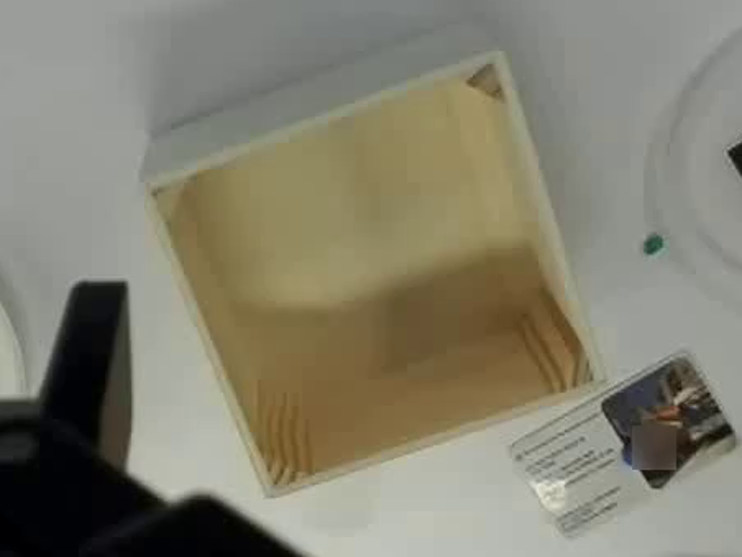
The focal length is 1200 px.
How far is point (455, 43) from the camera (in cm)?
43.4
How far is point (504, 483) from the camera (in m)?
0.512
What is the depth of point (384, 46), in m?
0.459
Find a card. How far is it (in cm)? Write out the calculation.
Pixel: (650, 432)
Edge pixels: (537, 494), (716, 397)
Apparent size = sqrt((716 - 537)**2 + (494 - 397)**2) = 204 px
Actual size ~ 8.4 cm
Depth = focal length * actual size / apparent size = 1200 * 8.4 / 204 = 49.4 cm
